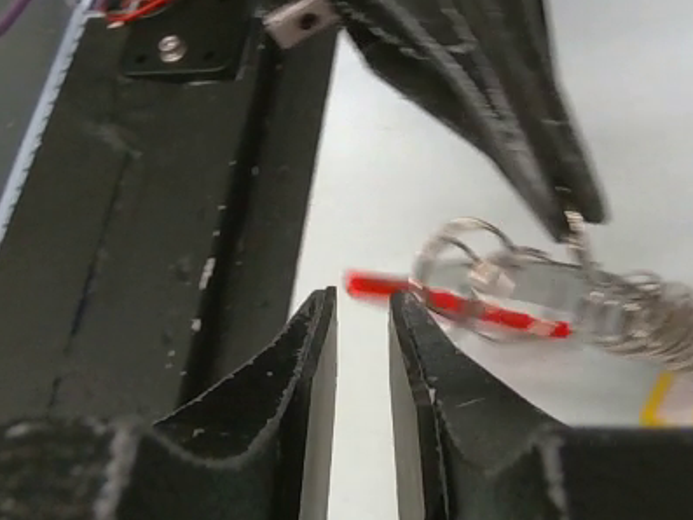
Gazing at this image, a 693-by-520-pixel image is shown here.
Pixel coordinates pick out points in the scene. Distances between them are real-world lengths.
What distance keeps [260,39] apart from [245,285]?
138 mm

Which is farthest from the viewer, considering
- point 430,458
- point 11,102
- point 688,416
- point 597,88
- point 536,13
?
point 11,102

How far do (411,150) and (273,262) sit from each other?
0.08m

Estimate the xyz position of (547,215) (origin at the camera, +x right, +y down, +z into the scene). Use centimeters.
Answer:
(4.1, -0.9, 13.9)

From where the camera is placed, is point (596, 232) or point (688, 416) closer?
point (688, 416)

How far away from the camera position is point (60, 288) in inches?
12.97

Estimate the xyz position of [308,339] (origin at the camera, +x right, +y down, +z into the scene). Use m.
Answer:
(-0.006, 0.013, 0.112)

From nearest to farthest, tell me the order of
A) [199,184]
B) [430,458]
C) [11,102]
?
[430,458] < [199,184] < [11,102]

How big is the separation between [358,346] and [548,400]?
0.08 meters

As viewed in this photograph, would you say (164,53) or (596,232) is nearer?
(596,232)

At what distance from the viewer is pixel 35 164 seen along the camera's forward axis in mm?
366

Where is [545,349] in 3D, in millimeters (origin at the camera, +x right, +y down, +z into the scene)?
(78, 35, 268)

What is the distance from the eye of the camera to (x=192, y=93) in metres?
0.36

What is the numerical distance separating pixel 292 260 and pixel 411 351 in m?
0.21

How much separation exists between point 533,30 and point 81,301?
0.26 meters

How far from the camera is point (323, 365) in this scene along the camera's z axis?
4.27 inches

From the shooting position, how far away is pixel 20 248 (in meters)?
0.34

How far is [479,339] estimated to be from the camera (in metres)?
0.28

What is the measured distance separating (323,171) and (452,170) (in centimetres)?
6.2

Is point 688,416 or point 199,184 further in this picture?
point 199,184

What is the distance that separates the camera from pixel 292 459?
7.1 centimetres

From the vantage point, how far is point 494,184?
302 mm

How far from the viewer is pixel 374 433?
27.3 cm
